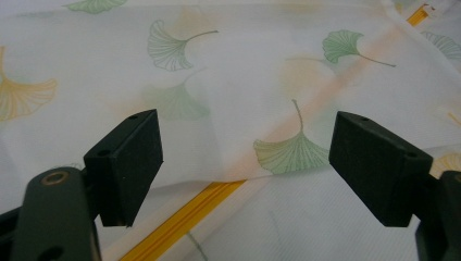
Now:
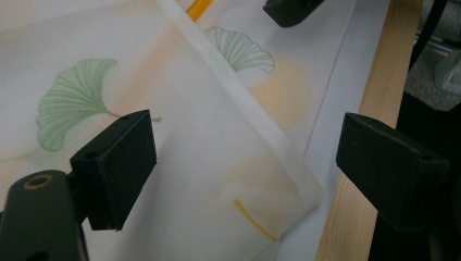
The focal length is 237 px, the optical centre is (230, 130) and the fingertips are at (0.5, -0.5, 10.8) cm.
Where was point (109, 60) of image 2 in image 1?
[358, 33]
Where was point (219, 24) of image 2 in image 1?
[429, 31]
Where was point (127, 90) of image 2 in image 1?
[371, 49]
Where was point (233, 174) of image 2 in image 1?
[444, 103]
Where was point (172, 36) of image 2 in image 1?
[397, 30]
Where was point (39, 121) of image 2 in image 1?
[324, 49]
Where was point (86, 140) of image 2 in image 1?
[350, 64]
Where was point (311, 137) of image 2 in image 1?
out of view
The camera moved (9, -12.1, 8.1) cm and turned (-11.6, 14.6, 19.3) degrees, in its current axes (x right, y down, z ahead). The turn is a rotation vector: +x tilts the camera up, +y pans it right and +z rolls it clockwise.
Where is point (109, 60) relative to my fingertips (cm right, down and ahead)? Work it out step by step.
In image 1: (358, 33)
Lens distortion: small
With the camera's turn undone = (358, 33) rotated by (11.6, -14.6, -19.3) degrees = (252, -47)
Disparity in x = 252 - 109 = 143 px
Pixels from centre = 252 - 230 = 22 px
Depth = (focal length × move right - pixels from centre × move ahead) / disparity = (237 × 9 - 22 × 8.1) / 143 = (2133 - 178.2) / 143 = 1954.8 / 143 = 13.7 cm
Right of the camera = (x - centre x) × depth / focal length = (109 - 230) × 13.7 / 237 = -7.0 cm
Down from the camera = (y - centre y) × depth / focal length = (60 - 130) × 13.7 / 237 = -4.0 cm
From the fingertips = (right, down, depth) - fingertips = (-7.0, -4.0, 13.7) - (0.5, -0.5, 10.8) = (-7.5, -3.5, 2.9) cm
Would closing now pinch that exact spot? no
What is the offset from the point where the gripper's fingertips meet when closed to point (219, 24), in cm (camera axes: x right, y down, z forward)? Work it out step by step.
In image 1: (429, 31)
Lens distortion: small
With the camera's turn undone = (429, 31) rotated by (11.6, -14.6, -19.3) degrees = (314, -62)
Disparity in x = 314 - 219 = 95 px
Pixels from centre = 314 - 230 = 84 px
Depth = (focal length × move right - pixels from centre × move ahead) / disparity = (237 × 9 - 84 × 8.1) / 95 = (2133 - 680.4) / 95 = 1452.6 / 95 = 15.3 cm
Right of the camera = (x - centre x) × depth / focal length = (219 - 230) × 15.3 / 237 = -0.7 cm
Down from the camera = (y - centre y) × depth / focal length = (24 - 130) × 15.3 / 237 = -6.8 cm
From the fingertips = (right, down, depth) - fingertips = (-0.7, -6.8, 15.3) - (0.5, -0.5, 10.8) = (-1.2, -6.3, 4.5) cm
Would closing now pinch that exact spot? no
